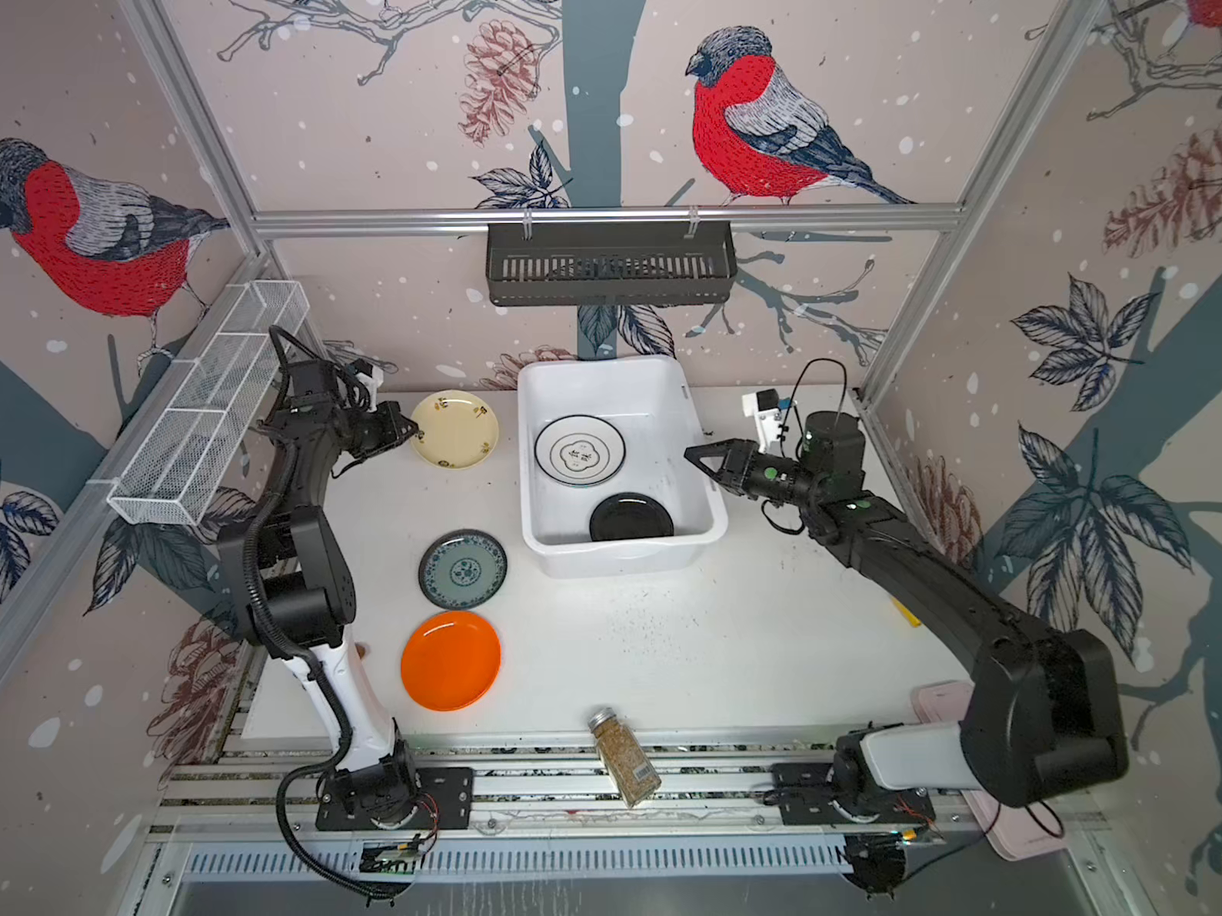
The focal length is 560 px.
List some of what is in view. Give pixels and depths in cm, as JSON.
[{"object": "white plate green rim", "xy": [574, 451], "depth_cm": 111.8}, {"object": "orange plate", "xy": [452, 657], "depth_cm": 86.8}, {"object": "teal patterned plate", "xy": [463, 567], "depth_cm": 97.0}, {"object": "glass spice jar", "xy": [637, 781], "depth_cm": 71.9}, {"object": "small circuit board", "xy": [374, 859], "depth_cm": 71.9}]
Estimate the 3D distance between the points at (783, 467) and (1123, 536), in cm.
40.7
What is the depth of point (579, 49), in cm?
79.3
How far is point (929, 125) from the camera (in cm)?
86.1
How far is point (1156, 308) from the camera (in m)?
0.62
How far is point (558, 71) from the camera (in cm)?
81.5
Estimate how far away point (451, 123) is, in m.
0.86
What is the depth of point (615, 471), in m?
1.07
